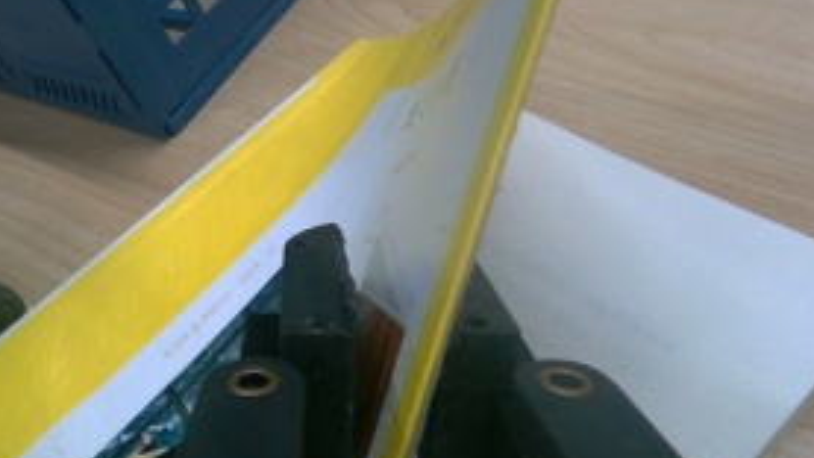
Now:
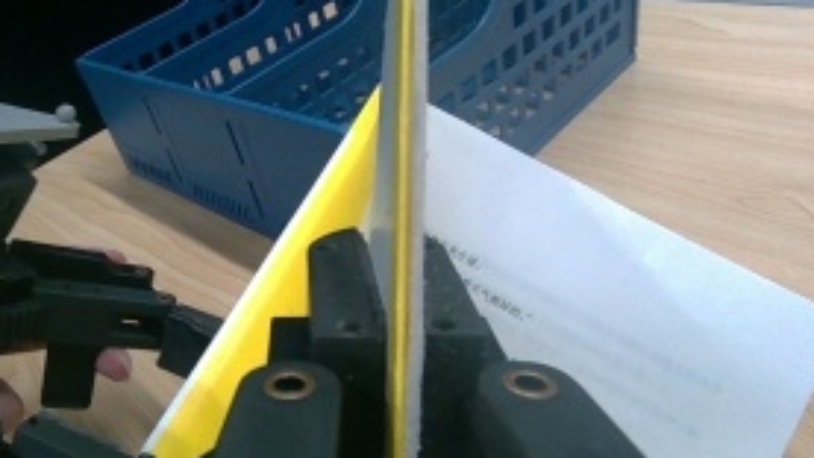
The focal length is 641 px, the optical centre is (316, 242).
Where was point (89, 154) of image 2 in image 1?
out of view
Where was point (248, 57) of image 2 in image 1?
out of view
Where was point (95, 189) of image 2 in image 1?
out of view
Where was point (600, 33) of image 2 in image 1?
out of view
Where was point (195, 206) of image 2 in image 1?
out of view
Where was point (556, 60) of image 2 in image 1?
out of view
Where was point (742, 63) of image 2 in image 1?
out of view
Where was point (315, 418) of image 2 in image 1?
on the gripper
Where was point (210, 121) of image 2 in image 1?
out of view
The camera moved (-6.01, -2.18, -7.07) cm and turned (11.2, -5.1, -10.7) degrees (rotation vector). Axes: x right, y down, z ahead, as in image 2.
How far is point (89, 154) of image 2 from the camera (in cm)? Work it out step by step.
Same point in image 1: out of view, so can't triangulate
Estimated depth: about 51.9 cm
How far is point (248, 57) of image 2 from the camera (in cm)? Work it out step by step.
Same point in image 1: out of view, so can't triangulate
Estimated depth: about 41.0 cm
